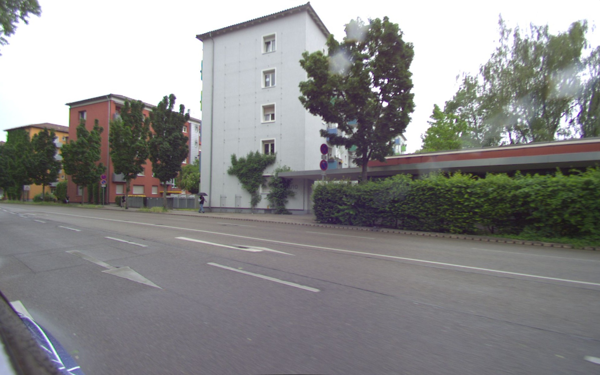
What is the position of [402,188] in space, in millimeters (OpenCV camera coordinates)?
(4650, 72, 13467)

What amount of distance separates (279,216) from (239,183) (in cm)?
488

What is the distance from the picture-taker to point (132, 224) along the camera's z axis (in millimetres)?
15442

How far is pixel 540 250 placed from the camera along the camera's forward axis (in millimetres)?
8782

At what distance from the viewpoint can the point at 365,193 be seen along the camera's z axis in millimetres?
14511

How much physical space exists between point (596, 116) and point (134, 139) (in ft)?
140

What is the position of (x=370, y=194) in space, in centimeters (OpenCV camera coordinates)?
(346, 34, 1428)

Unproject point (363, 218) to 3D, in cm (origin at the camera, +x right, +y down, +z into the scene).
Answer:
(321, 146, 1461)

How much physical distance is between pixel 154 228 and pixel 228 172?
13090mm

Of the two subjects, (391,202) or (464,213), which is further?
(391,202)

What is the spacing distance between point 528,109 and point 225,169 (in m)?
27.3

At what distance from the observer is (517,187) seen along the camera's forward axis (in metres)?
11.1

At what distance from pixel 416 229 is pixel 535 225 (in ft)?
13.2

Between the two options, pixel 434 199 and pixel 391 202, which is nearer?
pixel 434 199

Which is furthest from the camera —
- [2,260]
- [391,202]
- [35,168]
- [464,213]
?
[35,168]

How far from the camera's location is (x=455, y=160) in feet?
55.5

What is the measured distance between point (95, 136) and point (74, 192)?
498 inches

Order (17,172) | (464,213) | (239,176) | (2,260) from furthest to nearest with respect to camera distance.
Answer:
(17,172) > (239,176) > (464,213) > (2,260)

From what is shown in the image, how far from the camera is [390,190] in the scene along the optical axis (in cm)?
1382

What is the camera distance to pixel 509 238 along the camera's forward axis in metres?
10.7

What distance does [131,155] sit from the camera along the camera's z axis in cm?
3221

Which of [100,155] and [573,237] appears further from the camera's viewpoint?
[100,155]

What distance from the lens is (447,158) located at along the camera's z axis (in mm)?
17186
